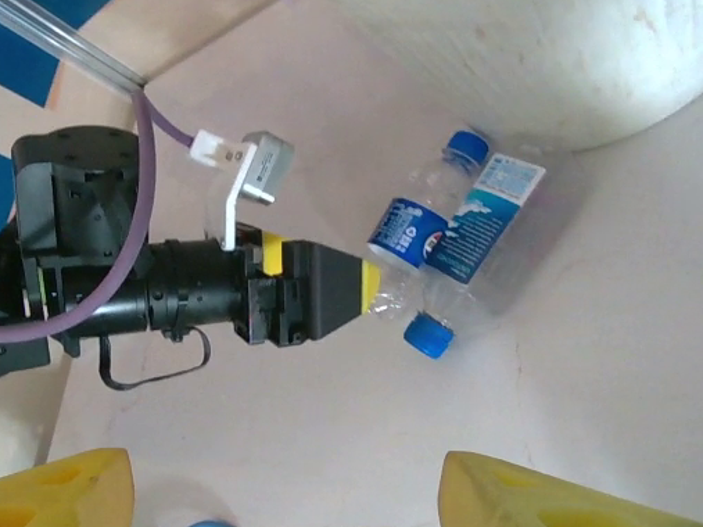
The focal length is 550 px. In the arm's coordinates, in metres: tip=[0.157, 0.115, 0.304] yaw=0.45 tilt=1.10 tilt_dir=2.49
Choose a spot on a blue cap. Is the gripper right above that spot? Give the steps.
Blue cap: at (427, 336)
Where the gripper would land: (650, 525)
Gap right in the picture ~ -0.096 m
Gap up in the picture ~ 0.121 m
Picture right, in the arm's axes = (cos(yaw), sin(yaw)) = (cos(0.45), sin(0.45)) = (0.900, 0.435)
Picture up, in the arm's axes = (-sin(yaw), cos(yaw)) = (-0.435, 0.900)
Move = gap right * picture right + gap up * picture up = -0.096 * (0.900, 0.435) + 0.121 * (-0.435, 0.900) = (-0.139, 0.067) m
New position = tip + move = (0.157, 0.115) + (-0.139, 0.067) = (0.018, 0.182) m
Length of the move = sqrt((-0.139)**2 + 0.067**2) = 0.154 m
Lined up (within 0.02 m)? 0.154 >= 0.02, so no
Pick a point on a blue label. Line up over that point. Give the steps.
Blue label: at (409, 229)
Where the gripper would land: (650, 525)
Gap right in the picture ~ -0.093 m
Gap up in the picture ~ 0.198 m
Picture right, in the arm's axes = (cos(yaw), sin(yaw)) = (cos(0.45), sin(0.45)) = (0.900, 0.435)
Picture up, in the arm's axes = (-sin(yaw), cos(yaw)) = (-0.435, 0.900)
Move = gap right * picture right + gap up * picture up = -0.093 * (0.900, 0.435) + 0.198 * (-0.435, 0.900) = (-0.170, 0.138) m
New position = tip + move = (0.157, 0.115) + (-0.170, 0.138) = (-0.013, 0.253) m
Length of the move = sqrt((-0.170)**2 + 0.138**2) = 0.219 m
Lined up to begin with (within 0.02 m)? 0.219 >= 0.02, so no
